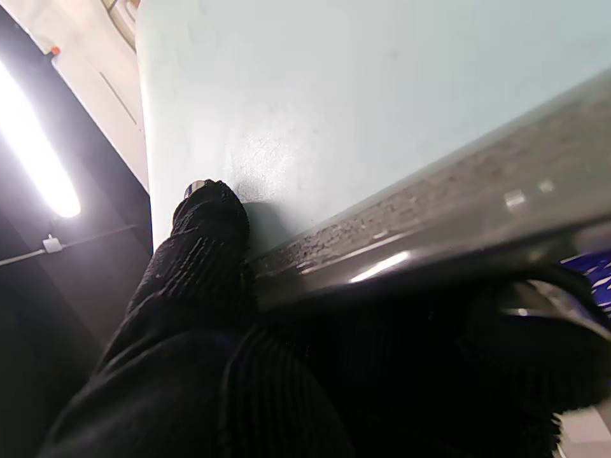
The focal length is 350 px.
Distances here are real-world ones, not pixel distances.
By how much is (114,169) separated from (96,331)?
1032 mm

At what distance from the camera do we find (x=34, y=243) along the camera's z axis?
1.921 m

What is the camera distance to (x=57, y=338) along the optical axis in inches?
71.39

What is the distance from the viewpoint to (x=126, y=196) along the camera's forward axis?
2.217 meters

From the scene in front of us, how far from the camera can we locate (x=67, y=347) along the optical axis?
5.961ft

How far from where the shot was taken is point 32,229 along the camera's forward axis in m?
1.945

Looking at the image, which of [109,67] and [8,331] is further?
[8,331]

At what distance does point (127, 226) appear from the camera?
216.3 cm

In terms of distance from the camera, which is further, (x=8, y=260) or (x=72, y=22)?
(x=8, y=260)

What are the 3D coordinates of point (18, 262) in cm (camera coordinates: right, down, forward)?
(-160.4, 18.6, 186.5)

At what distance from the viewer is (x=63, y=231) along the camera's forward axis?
200.0cm

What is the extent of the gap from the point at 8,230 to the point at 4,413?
0.958m

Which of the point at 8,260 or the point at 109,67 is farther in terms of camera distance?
the point at 8,260

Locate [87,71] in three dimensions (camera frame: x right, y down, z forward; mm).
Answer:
(-579, -418, 893)

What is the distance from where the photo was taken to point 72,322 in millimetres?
1870

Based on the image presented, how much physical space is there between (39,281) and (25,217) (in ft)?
1.298

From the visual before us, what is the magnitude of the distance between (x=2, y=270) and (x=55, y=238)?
29.9cm

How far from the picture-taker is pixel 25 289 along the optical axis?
6.014ft

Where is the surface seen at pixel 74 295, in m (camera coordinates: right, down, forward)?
(-1.314, 0.377, 1.918)

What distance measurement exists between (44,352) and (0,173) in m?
1.096

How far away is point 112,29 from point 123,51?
56 millimetres
